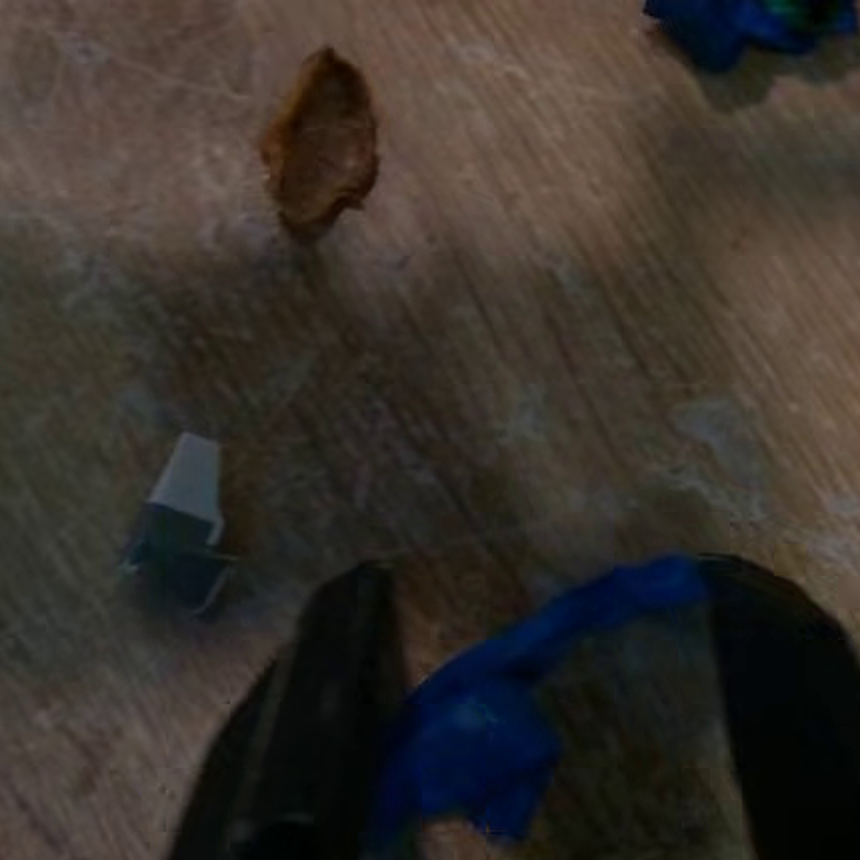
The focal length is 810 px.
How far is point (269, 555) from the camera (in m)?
0.110
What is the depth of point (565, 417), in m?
0.115
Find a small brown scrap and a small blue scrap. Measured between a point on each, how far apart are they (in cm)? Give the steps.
Small brown scrap: at (319, 151), depth ≈ 11.8 cm
Small blue scrap: at (711, 31), depth ≈ 12.3 cm
Offset across the image ≈ 6.2 cm
Depth offset = 12.3 - 11.8 = 0.5 cm
Total distance = √(offset across the image² + depth offset²) = √(6.2² + 0.5²) = 6.2 cm
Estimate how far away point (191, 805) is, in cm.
7.1
